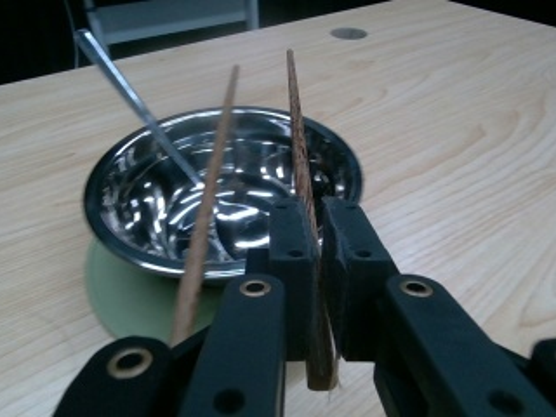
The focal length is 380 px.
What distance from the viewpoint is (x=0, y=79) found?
1440mm

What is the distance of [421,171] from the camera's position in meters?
0.277

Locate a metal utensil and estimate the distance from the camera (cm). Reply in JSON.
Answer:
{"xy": [131, 92], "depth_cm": 22.4}

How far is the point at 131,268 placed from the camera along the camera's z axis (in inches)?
8.04

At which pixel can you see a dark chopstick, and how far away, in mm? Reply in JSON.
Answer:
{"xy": [296, 131], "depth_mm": 164}

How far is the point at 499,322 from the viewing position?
186 millimetres

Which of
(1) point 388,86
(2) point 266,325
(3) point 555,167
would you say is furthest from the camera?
(1) point 388,86

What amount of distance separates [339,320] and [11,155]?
12.31 inches

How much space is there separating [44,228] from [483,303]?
0.846 ft

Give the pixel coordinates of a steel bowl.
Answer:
(225, 186)

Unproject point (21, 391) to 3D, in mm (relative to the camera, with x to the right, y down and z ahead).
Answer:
(-110, 79, 160)

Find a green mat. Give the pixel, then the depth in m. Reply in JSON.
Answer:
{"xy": [127, 296], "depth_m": 0.192}

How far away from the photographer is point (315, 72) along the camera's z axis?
1.344 feet

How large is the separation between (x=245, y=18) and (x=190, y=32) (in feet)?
0.883

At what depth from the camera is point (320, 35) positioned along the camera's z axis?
49.8cm

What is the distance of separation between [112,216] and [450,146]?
0.255 meters

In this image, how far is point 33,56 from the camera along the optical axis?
147.5cm

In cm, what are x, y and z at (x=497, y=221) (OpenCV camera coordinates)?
(13.9, 0.8, 23.8)

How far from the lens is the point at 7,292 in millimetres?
198

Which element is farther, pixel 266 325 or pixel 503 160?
pixel 503 160

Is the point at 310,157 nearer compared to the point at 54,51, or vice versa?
the point at 310,157
